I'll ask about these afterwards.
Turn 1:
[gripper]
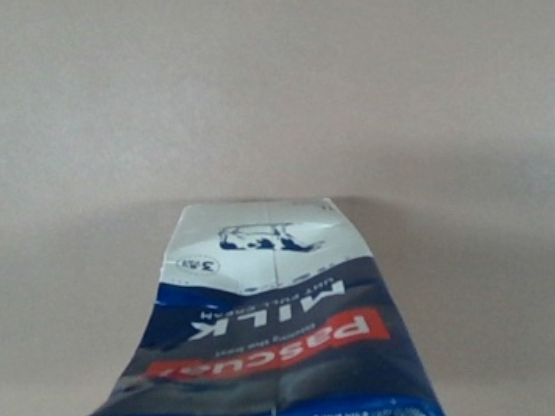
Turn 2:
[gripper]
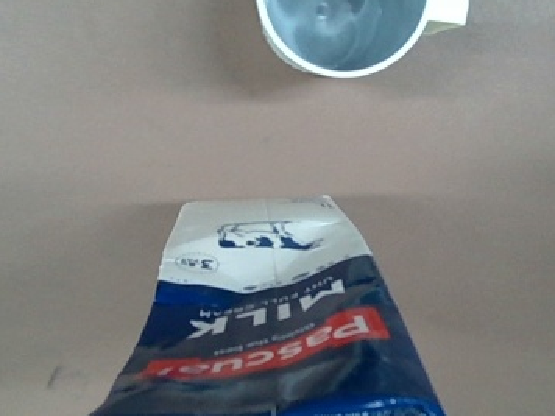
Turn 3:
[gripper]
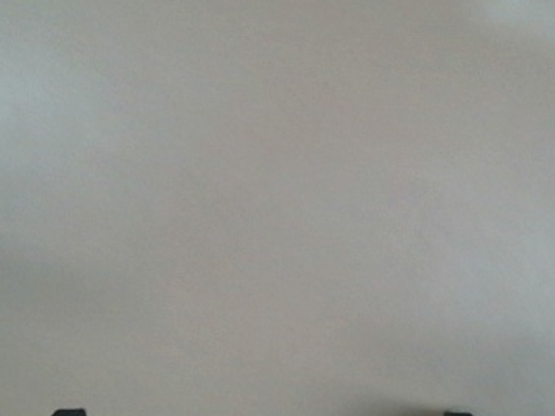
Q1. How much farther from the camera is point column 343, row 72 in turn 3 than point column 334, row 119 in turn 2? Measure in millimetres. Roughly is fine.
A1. 85

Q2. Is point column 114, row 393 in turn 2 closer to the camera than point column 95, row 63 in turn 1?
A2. yep

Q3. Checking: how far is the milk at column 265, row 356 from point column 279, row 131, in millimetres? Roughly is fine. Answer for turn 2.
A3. 262

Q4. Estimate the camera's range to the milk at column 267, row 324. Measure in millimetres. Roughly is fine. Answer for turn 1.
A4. 150

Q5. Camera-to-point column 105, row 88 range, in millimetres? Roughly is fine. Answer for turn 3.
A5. 458

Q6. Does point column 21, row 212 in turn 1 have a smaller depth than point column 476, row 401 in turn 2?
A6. yep

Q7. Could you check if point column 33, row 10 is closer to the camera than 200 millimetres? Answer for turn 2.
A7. nope

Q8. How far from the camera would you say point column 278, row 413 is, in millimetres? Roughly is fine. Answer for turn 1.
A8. 107

